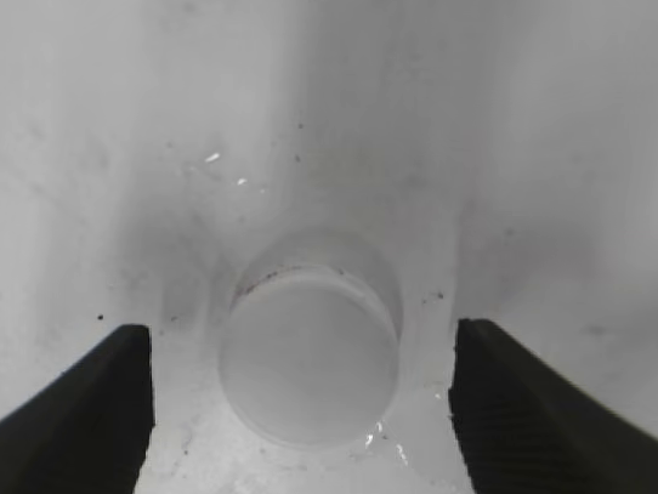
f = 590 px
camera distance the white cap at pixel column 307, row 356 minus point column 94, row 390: 2 inches.
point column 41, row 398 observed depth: 3 inches.
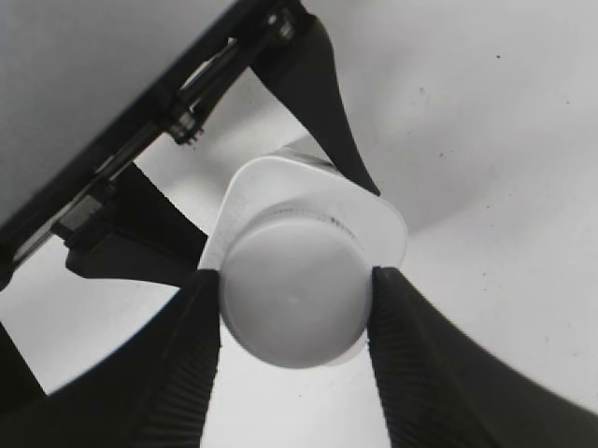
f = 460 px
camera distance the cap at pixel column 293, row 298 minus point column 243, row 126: -4 inches.
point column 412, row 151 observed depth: 9 inches.
